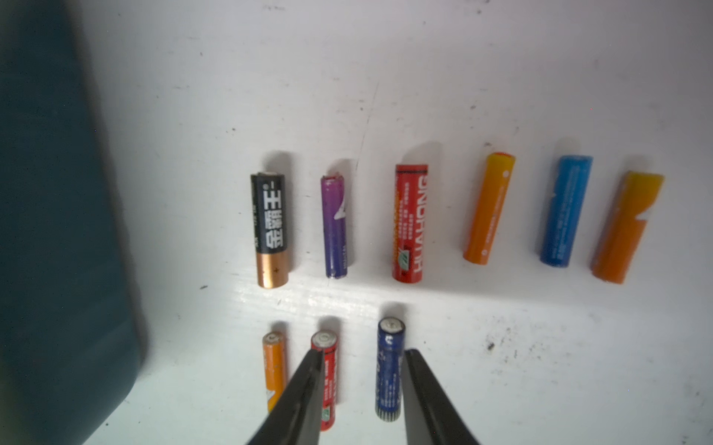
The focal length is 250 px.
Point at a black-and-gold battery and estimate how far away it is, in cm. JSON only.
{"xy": [268, 183], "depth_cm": 10.1}
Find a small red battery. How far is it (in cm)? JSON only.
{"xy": [412, 175], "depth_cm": 9.6}
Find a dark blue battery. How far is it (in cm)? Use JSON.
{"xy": [575, 165], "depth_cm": 9.4}
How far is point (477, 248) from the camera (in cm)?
10.4
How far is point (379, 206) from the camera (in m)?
0.112
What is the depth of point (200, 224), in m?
0.120
